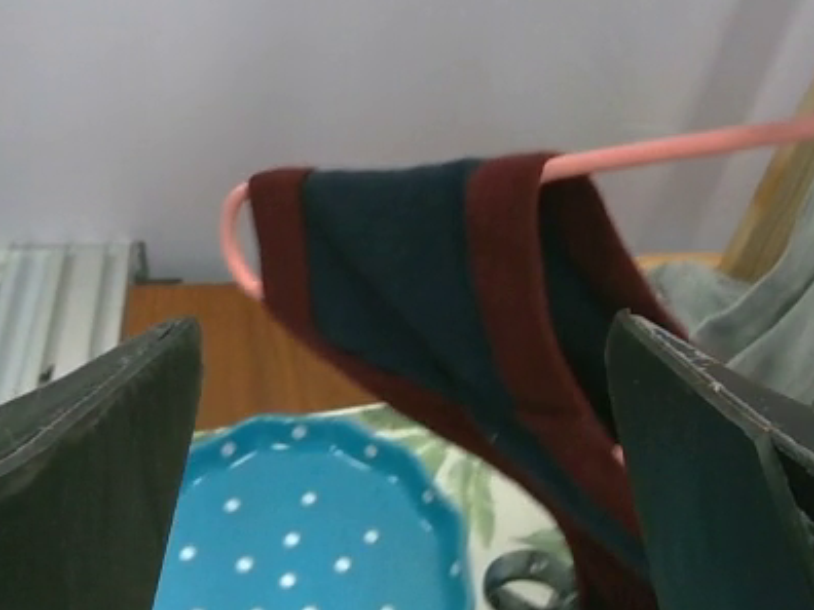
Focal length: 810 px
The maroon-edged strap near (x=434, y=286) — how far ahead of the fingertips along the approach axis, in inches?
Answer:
The maroon-edged strap near (x=434, y=286) is 1.1 in ahead.
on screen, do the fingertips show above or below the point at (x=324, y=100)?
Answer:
The fingertips appear below the point at (x=324, y=100) in the picture.
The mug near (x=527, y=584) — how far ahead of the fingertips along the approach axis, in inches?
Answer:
The mug near (x=527, y=584) is 1.9 in ahead.
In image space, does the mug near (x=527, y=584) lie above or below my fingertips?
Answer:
In the image, the mug near (x=527, y=584) is below the fingertips.
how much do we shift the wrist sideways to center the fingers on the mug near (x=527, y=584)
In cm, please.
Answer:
6.4 cm to the right, more or less.
